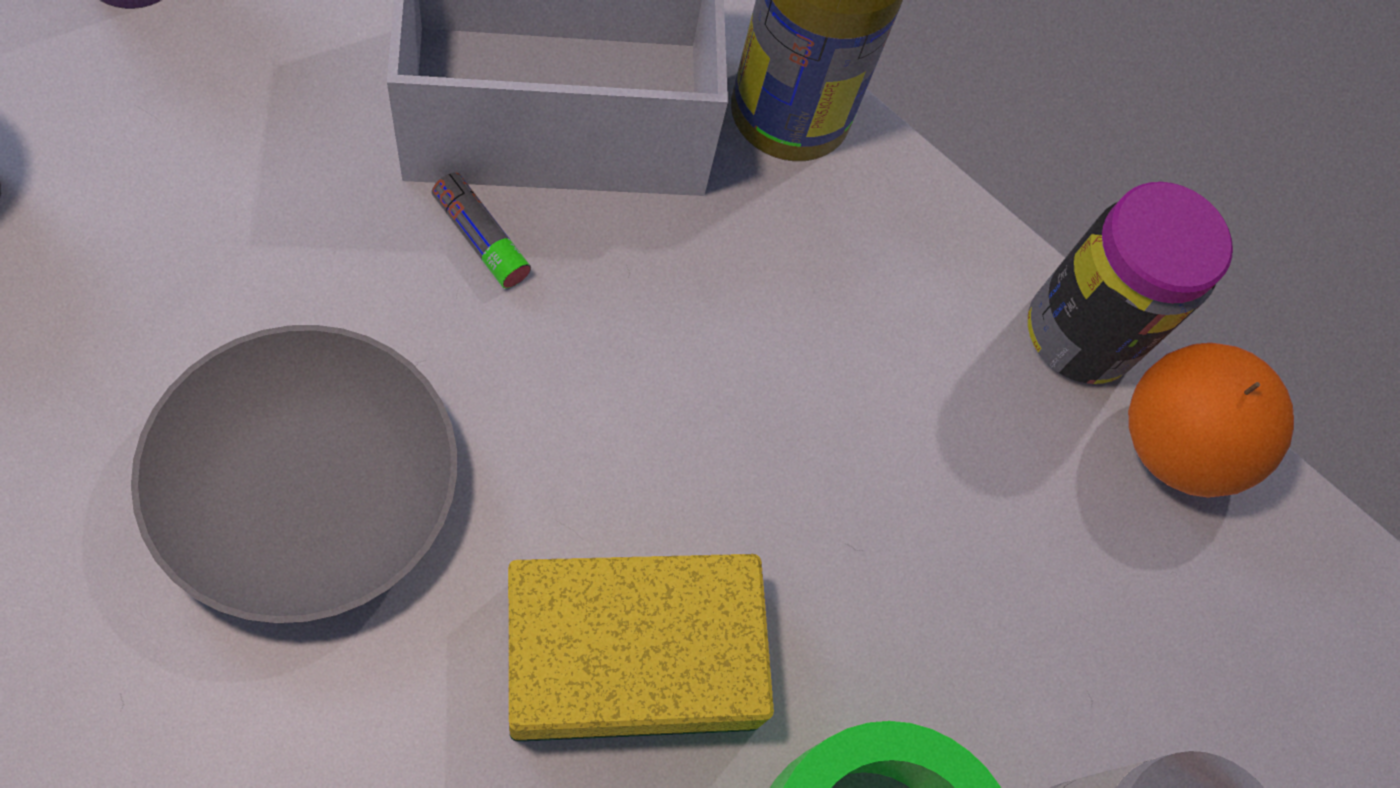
At what distance from the camera does the bowl at <294, 473> appear? Roughly is fine.

60 cm

What's the depth of the sponge at <637, 646> in this frame? Roughly is fine.

56 cm

Is the separation between the bin at <557, 116> and the camera under 100 cm?

Yes

